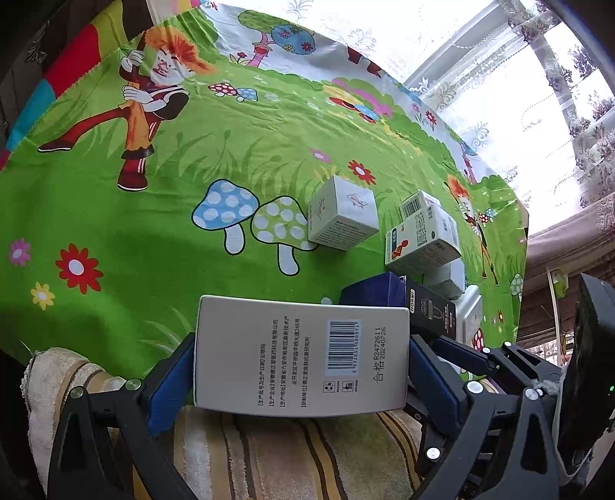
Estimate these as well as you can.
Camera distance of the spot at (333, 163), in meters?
approx. 0.255 meters

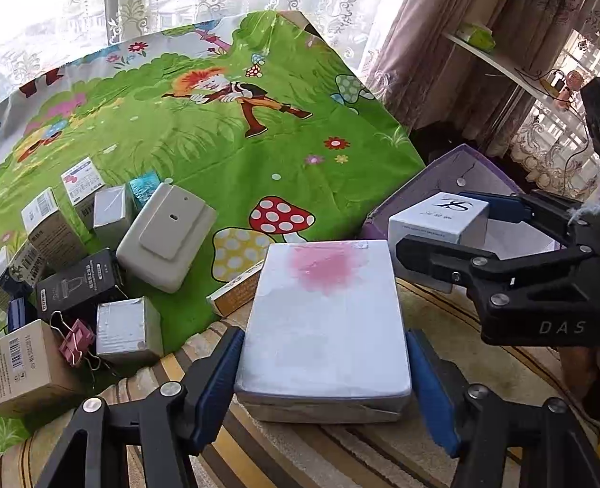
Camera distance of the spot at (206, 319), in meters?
approx. 0.221 meters

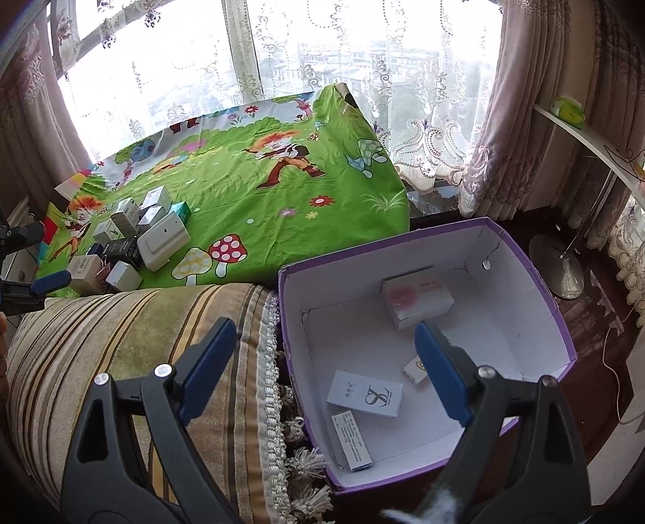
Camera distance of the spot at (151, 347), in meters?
approx. 0.139 meters

